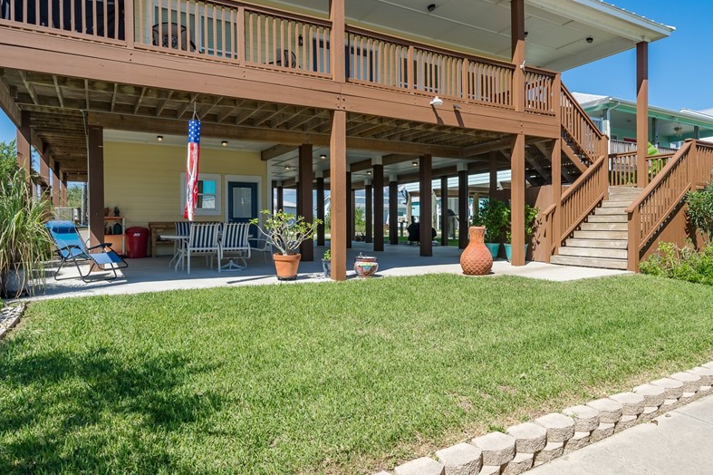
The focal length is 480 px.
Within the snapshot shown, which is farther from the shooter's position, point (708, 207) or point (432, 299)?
point (708, 207)

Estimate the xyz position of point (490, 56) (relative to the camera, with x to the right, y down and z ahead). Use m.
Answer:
(4.00, -5.37, 13.98)

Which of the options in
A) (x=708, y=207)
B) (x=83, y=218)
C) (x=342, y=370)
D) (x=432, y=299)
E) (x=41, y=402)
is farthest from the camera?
(x=83, y=218)

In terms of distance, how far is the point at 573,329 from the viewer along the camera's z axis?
4848 millimetres

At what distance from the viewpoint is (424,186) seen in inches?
541

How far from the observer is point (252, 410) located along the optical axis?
298 centimetres

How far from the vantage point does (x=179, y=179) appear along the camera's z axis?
42.0 feet

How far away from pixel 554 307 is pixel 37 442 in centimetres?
513

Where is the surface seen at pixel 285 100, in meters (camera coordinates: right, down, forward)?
(-1.05, -2.07, 7.24)

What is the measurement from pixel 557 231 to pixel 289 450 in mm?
9119

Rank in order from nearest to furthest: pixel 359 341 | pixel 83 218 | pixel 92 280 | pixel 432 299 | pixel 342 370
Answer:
pixel 342 370 → pixel 359 341 → pixel 432 299 → pixel 92 280 → pixel 83 218

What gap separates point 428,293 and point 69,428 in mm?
4624

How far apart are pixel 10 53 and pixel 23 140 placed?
379cm

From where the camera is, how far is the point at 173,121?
9665 millimetres

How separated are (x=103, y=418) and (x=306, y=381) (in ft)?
4.06

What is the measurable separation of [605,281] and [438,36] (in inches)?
314

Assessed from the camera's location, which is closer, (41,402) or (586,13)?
(41,402)

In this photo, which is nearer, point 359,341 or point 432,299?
point 359,341

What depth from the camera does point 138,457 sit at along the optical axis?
8.02 ft

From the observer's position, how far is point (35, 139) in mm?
11176

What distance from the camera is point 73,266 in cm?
1003

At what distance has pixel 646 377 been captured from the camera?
373 centimetres

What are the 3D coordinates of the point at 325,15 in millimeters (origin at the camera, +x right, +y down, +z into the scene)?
(-711, -5236, 11272)
